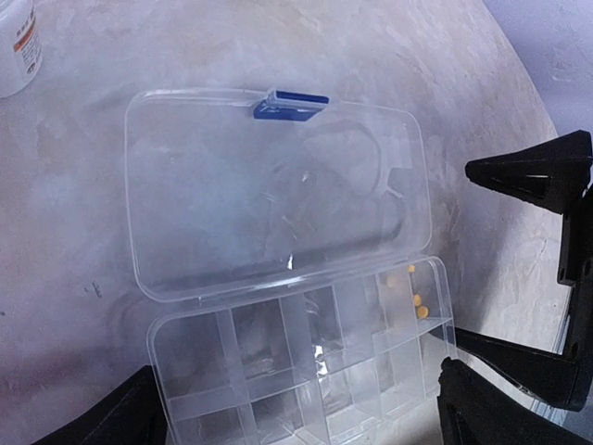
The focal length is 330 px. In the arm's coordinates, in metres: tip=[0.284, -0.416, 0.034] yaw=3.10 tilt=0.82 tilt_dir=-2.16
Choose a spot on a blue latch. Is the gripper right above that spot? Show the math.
Blue latch: at (290, 104)
Spot straight below the gripper: (268, 370)
Gap right in the picture ≈ 0.005 m
Gap up in the picture ≈ 0.106 m
Picture right, in the arm's axes = (cos(yaw), sin(yaw)) = (cos(3.10), sin(3.10)) = (-0.999, 0.042)
Picture up, in the arm's axes = (-sin(yaw), cos(yaw)) = (-0.042, -0.999)
Move = gap right · picture right + gap up · picture up = 0.005 · (-0.999, 0.042) + 0.106 · (-0.042, -0.999) = (-0.009, -0.106) m
Goal = tip + move = (0.284, -0.416) + (-0.009, -0.106) = (0.275, -0.522) m
Length of the move = √((-0.009)² + (-0.106)²) = 0.106 m
Lined up (within 0.02 m)? 0.106 ≥ 0.02, so no
